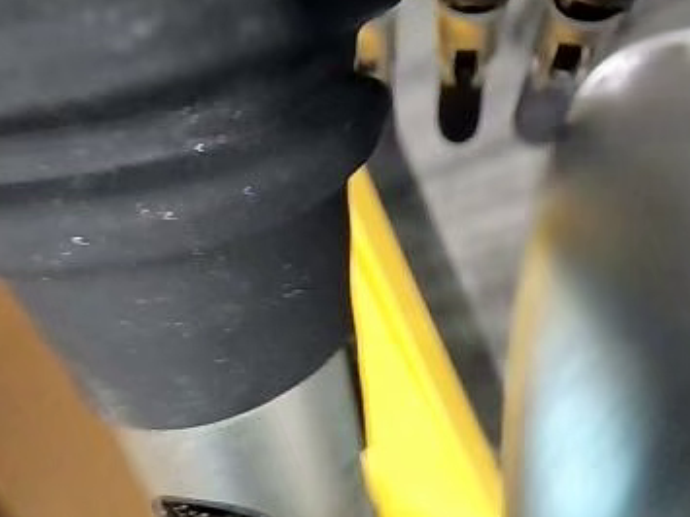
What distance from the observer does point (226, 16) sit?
47 millimetres

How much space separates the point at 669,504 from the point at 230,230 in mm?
88

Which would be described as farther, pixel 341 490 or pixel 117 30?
pixel 341 490

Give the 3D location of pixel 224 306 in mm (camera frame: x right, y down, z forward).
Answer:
(-13, 5, 66)

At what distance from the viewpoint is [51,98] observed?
0.05m

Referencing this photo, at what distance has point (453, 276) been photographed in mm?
741

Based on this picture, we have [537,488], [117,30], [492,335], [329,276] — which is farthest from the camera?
[492,335]

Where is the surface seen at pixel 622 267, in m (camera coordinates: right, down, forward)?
(0.064, 0.002, 0.132)

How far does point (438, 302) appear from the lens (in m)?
0.77

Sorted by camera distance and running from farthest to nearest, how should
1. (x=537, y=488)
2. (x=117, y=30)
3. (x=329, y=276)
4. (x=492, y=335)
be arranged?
(x=492, y=335) → (x=537, y=488) → (x=329, y=276) → (x=117, y=30)

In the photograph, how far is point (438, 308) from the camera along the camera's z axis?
76.9 centimetres

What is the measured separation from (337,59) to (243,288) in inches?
1.04

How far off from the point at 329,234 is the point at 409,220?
0.67m

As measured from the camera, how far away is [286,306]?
0.07 meters

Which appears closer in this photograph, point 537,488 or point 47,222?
point 47,222

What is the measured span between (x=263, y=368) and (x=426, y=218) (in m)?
0.66

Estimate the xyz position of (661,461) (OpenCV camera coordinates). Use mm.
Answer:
(56, 35, 103)

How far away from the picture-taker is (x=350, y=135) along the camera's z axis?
0.06 meters

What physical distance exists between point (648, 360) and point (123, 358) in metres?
0.10

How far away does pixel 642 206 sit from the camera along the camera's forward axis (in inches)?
5.55

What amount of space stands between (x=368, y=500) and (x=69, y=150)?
0.249ft

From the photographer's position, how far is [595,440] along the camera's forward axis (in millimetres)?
112

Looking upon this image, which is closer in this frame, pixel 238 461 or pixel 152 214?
pixel 152 214
